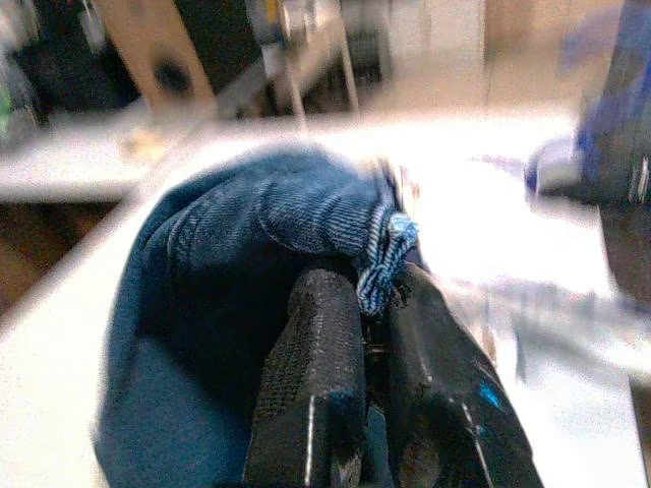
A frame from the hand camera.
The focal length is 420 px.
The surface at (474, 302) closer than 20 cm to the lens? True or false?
False.
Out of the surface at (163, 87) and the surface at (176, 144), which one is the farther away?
The surface at (163, 87).
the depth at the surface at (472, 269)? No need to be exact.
Around 41 cm.
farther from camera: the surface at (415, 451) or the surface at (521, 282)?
The surface at (521, 282).
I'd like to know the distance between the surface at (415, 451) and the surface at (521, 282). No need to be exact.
Around 38 cm.
